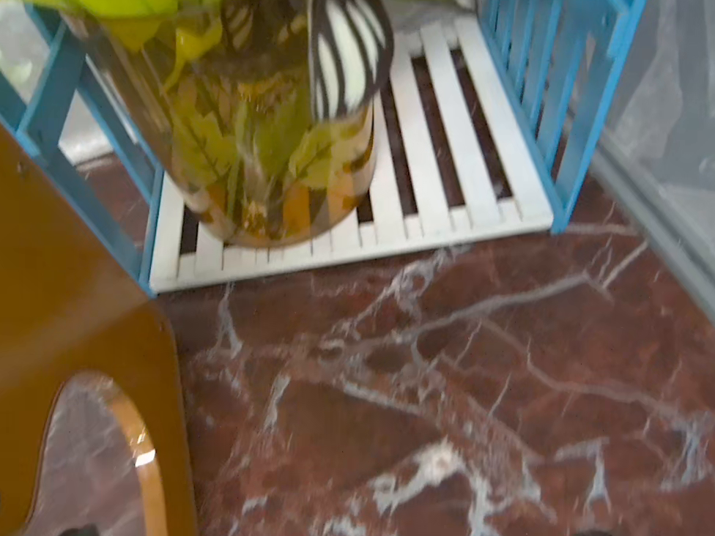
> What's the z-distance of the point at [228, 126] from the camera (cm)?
It's roughly 27.1 centimetres from the lens.
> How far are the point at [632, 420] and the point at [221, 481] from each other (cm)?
Estimated: 22.7 centimetres.
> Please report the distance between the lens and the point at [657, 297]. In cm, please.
30.7 centimetres, roughly.
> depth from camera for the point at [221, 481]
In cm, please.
Depth: 27.7 centimetres.
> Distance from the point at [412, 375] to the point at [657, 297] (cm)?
It's about 15.4 centimetres.
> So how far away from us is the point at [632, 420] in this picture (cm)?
It's about 27.2 centimetres away.
